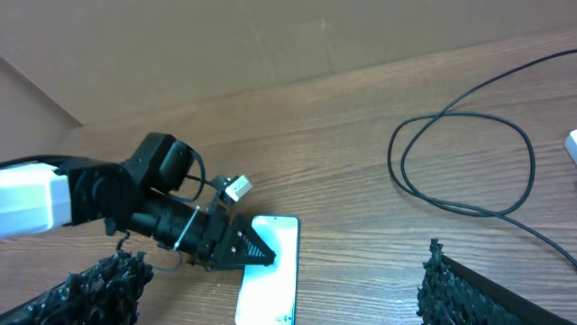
Horizontally, the phone near (267,294) is offset from the gripper to the left.
The distance from the camera to the phone near (267,294) comes out to 40 cm.
In the eye-in-hand camera, the up/down gap between the gripper's aim and the phone near (267,294) is 26 cm down.
